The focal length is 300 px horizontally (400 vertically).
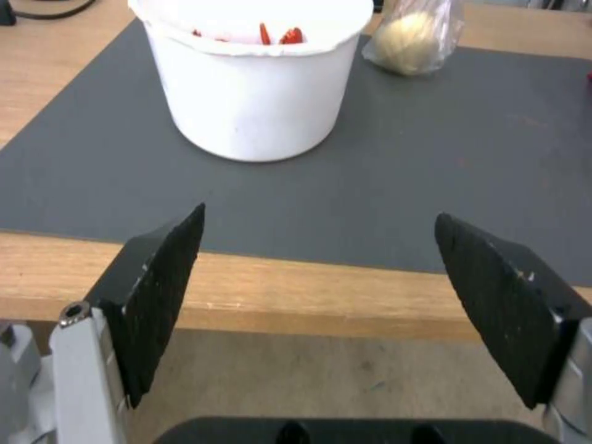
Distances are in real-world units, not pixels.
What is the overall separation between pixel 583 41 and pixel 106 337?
865 millimetres

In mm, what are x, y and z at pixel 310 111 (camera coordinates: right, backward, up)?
(14, -270, 77)

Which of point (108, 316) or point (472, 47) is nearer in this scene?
point (108, 316)

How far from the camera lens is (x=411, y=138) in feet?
1.11

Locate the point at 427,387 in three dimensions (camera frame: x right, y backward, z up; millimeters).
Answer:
(419, -938, -382)

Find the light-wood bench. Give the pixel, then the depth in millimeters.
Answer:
(309,290), 217 millimeters

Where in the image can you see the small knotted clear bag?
[414, 36]

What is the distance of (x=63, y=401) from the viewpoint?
0.197ft

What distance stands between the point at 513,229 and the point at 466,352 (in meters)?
0.91

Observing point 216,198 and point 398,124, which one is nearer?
point 216,198

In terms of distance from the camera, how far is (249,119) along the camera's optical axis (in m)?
0.26

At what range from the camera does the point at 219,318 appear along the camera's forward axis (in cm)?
20.8

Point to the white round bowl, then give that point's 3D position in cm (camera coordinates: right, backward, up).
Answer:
[254, 74], at (-3.1, -22.9, 8.7)

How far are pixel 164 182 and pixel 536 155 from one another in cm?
40.3

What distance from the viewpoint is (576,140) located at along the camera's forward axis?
36.5 cm

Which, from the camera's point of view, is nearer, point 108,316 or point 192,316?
point 108,316

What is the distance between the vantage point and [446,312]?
8.49 inches

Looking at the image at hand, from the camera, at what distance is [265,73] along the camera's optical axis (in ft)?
0.75

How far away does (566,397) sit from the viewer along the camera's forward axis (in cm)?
7.6

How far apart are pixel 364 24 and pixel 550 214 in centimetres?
22.4
